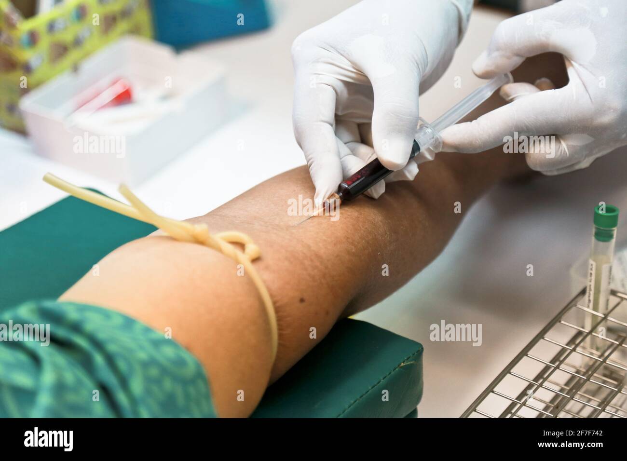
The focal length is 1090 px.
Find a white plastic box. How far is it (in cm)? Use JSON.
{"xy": [131, 139], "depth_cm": 89.0}
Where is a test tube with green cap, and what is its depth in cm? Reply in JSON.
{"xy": [600, 266], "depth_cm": 68.4}
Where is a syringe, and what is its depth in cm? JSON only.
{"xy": [420, 146], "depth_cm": 68.2}
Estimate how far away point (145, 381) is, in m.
0.521
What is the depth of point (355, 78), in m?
0.709
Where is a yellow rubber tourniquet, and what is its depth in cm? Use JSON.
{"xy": [182, 235], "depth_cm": 60.7}
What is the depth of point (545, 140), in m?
0.716
